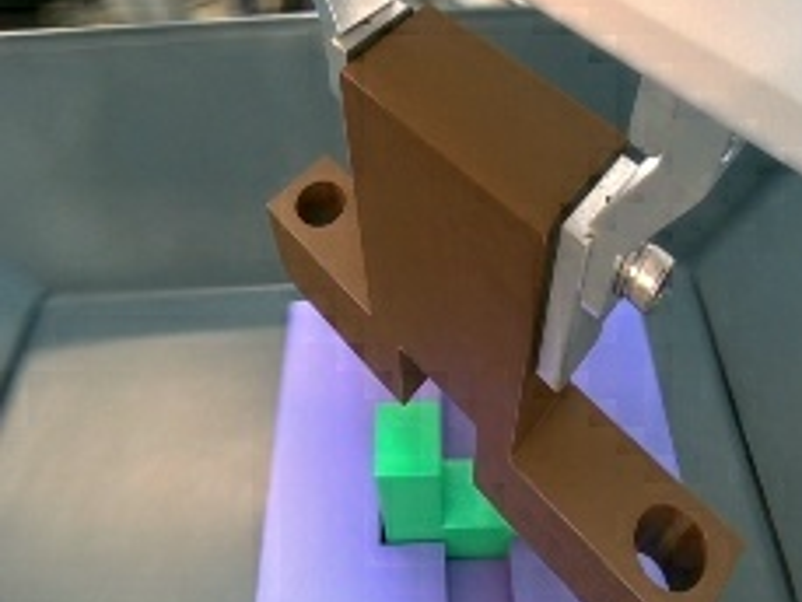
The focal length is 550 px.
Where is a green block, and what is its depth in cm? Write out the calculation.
Location: (408, 439)
Opposite edges: (376, 472), (439, 472)
Apparent span = 439 - 376 = 63 px
Physical span ≈ 2.8 cm
Depth = focal length · physical span / apparent span = 550 · 2.8 / 63 = 24.4 cm
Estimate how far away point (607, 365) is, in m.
0.335
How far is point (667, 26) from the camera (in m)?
0.068
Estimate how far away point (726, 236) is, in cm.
41.7
